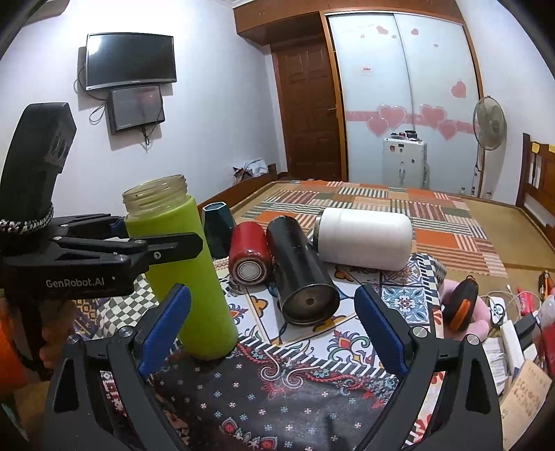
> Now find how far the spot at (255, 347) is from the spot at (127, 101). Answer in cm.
144.5 cm
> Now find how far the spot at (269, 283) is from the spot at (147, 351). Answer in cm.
24.7 cm
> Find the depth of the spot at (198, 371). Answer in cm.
17.7 cm
